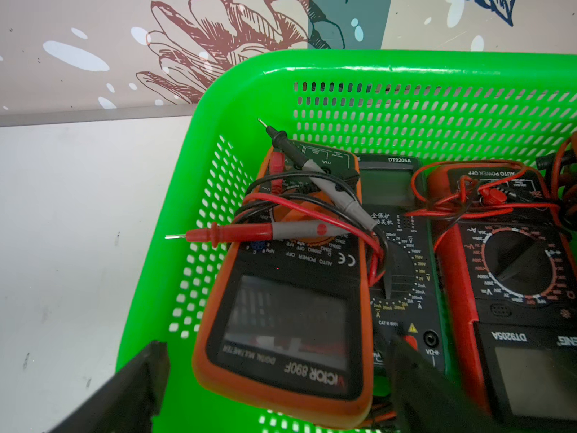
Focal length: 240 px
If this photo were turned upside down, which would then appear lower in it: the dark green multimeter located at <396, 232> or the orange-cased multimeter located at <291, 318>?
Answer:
the dark green multimeter
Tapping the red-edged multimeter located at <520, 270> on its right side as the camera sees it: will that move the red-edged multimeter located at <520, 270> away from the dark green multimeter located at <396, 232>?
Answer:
no
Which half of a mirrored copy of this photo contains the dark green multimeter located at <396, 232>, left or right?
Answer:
left
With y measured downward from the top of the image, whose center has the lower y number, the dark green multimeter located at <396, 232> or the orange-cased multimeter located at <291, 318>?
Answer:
the dark green multimeter
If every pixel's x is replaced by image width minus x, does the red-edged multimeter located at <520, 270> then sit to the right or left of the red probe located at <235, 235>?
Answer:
left
